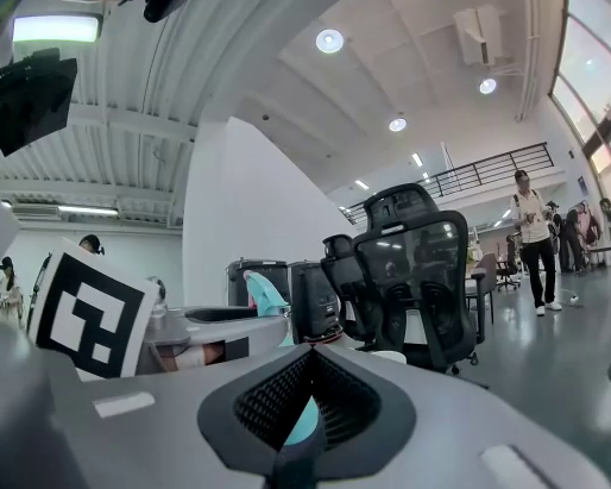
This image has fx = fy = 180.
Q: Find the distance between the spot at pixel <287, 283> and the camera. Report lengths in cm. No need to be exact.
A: 176
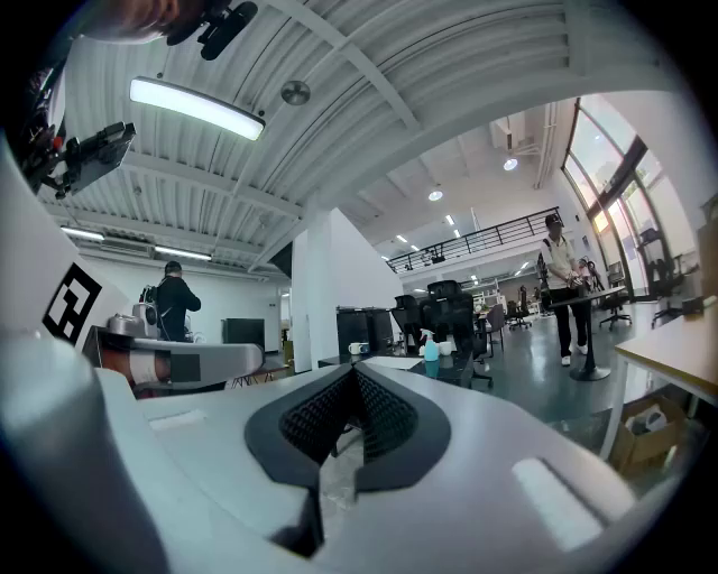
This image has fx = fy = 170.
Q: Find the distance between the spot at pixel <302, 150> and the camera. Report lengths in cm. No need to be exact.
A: 149
